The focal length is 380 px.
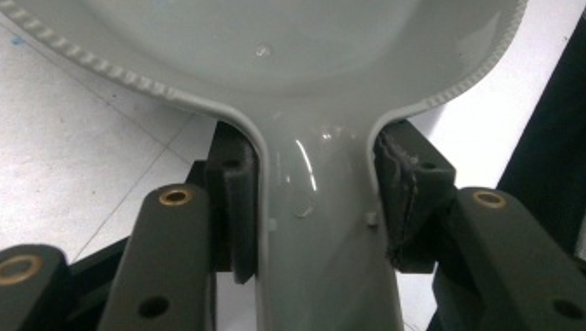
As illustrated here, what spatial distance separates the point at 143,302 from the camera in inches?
2.07

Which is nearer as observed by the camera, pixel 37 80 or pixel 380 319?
pixel 380 319

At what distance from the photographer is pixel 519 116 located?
15.9cm

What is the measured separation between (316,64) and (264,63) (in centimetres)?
1.7

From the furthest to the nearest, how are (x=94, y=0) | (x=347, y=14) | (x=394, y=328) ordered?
(x=347, y=14), (x=94, y=0), (x=394, y=328)

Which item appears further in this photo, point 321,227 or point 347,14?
point 347,14

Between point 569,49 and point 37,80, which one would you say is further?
point 569,49

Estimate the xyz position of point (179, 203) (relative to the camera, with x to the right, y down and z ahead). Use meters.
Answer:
(-0.023, 0.008, 0.074)

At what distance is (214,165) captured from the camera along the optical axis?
0.079 metres

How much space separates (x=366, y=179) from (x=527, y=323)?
0.153ft

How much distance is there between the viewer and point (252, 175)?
0.268 ft

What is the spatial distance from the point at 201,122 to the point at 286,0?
48 mm

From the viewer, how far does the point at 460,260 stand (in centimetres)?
7.3

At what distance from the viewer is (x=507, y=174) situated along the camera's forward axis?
25.1cm

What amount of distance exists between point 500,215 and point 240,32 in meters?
0.086

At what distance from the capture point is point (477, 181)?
0.480 ft

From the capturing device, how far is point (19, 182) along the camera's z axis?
0.099 metres

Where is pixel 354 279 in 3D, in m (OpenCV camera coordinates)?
(0.014, 0.025, 0.083)

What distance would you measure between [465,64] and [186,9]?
8.2 cm

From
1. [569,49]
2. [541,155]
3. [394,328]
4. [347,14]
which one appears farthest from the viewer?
[569,49]

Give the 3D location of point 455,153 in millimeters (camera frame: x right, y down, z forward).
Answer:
(62, -5, 145)

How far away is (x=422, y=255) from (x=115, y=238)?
8.2 centimetres

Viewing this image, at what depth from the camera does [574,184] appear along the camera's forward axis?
0.826ft
